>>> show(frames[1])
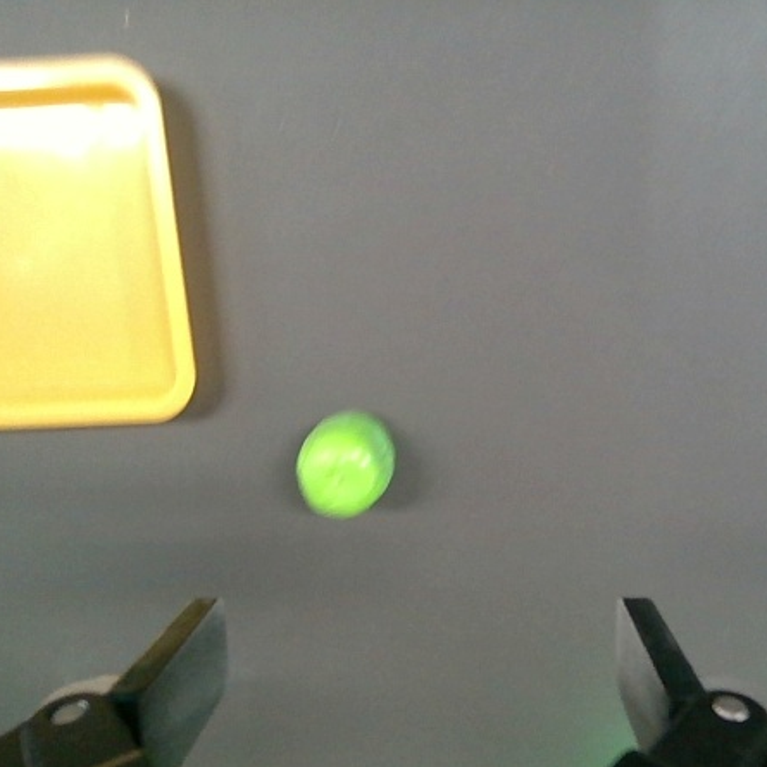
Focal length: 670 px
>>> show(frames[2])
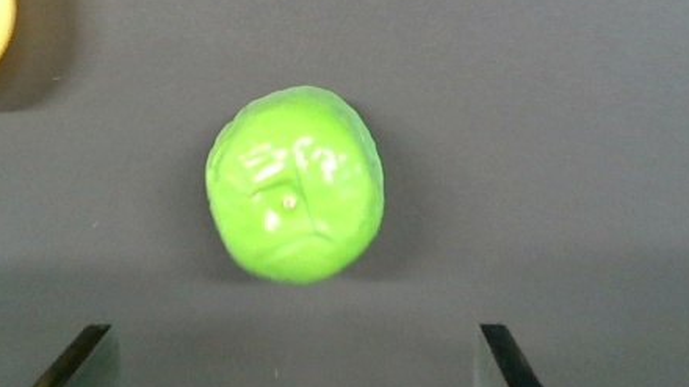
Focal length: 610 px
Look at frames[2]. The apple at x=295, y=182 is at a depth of 21 cm.
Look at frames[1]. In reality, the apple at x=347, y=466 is 8 cm wide.
